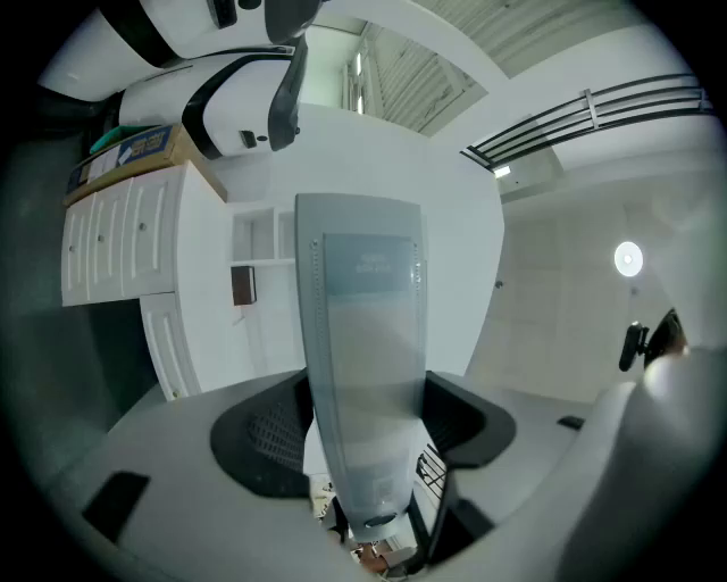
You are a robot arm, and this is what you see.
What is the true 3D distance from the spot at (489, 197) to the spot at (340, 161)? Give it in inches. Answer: It's about 75 in.
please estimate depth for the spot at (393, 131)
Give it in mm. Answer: It's 1187 mm away.
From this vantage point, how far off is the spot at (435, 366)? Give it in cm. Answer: Around 154 cm.
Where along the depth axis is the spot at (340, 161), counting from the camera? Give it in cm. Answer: 105 cm or so.
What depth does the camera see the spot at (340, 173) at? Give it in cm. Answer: Roughly 105 cm.
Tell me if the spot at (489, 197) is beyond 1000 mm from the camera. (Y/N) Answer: Y
